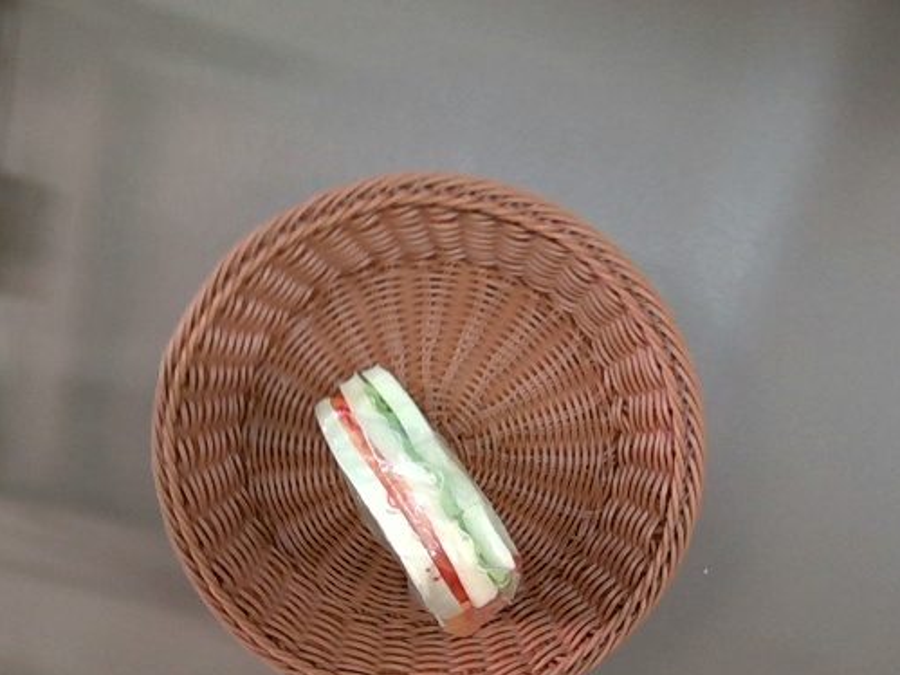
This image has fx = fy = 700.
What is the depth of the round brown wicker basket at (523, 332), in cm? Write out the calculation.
Actual size: about 29.0 cm
Edge pixels: (154, 444), (702, 444)
Apparent size = 702 - 154 = 548 px
Depth = focal length * actual size / apparent size = 700 * 29.0 / 548 = 37.0 cm
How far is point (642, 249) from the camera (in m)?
0.401
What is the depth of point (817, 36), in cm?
38.0
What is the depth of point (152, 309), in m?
0.414
